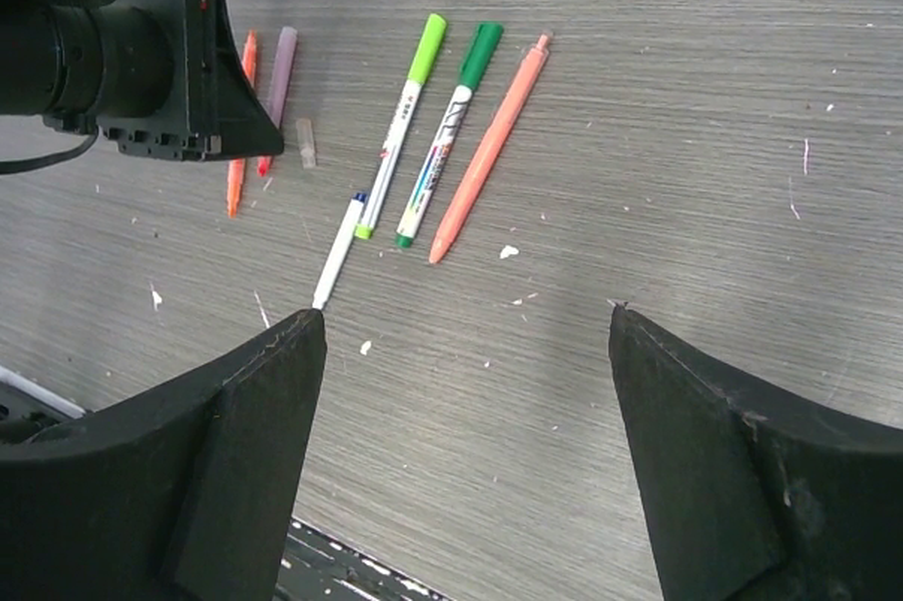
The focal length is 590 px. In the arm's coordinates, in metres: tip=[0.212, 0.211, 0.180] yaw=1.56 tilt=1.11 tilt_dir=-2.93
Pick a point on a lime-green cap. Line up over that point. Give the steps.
Lime-green cap: at (434, 33)
Going straight down, the gripper lands at: (599, 339)
Offset right in the picture ≈ -0.087 m
Offset up in the picture ≈ 0.181 m
Picture right, in the arm's axes = (cos(yaw), sin(yaw)) = (cos(1.56), sin(1.56)) = (0.011, 1.000)
Picture up, in the arm's axes = (-sin(yaw), cos(yaw)) = (-1.000, 0.011)
Move = offset right · picture right + offset up · picture up = -0.087 · (0.011, 1.000) + 0.181 · (-1.000, 0.011) = (-0.182, -0.085) m
Target = tip + move = (0.212, 0.211) + (-0.182, -0.085) = (0.030, 0.126) m
Distance to move = √((-0.182)² + (-0.085)²) = 0.201 m
Lined up before the move (within 0.02 m)? 0.201 ≥ 0.02, so no
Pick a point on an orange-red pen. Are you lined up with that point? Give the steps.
Orange-red pen: at (236, 193)
Going straight down, the gripper lands at: (599, 339)
Offset right in the picture ≈ -0.246 m
Offset up in the picture ≈ 0.102 m
Picture right, in the arm's axes = (cos(yaw), sin(yaw)) = (cos(1.56), sin(1.56)) = (0.011, 1.000)
Picture up, in the arm's axes = (-sin(yaw), cos(yaw)) = (-1.000, 0.011)
Move = offset right · picture right + offset up · picture up = -0.246 · (0.011, 1.000) + 0.102 · (-1.000, 0.011) = (-0.105, -0.245) m
Target = tip + move = (0.212, 0.211) + (-0.105, -0.245) = (0.107, -0.034) m
Distance to move = √((-0.105)² + (-0.245)²) = 0.267 m
Lined up (within 0.02 m)? 0.267 ≥ 0.02, so no
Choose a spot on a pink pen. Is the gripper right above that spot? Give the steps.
Pink pen: at (287, 39)
Going straight down, the gripper lands at: (599, 339)
Offset right in the picture ≈ -0.208 m
Offset up in the picture ≈ 0.211 m
Picture right, in the arm's axes = (cos(yaw), sin(yaw)) = (cos(1.56), sin(1.56)) = (0.011, 1.000)
Picture up, in the arm's axes = (-sin(yaw), cos(yaw)) = (-1.000, 0.011)
Move = offset right · picture right + offset up · picture up = -0.208 · (0.011, 1.000) + 0.211 · (-1.000, 0.011) = (-0.213, -0.206) m
Target = tip + move = (0.212, 0.211) + (-0.213, -0.206) = (-0.001, 0.005) m
Distance to move = √((-0.213)² + (-0.206)²) = 0.296 m
Lined up (within 0.02 m)? 0.296 ≥ 0.02, so no
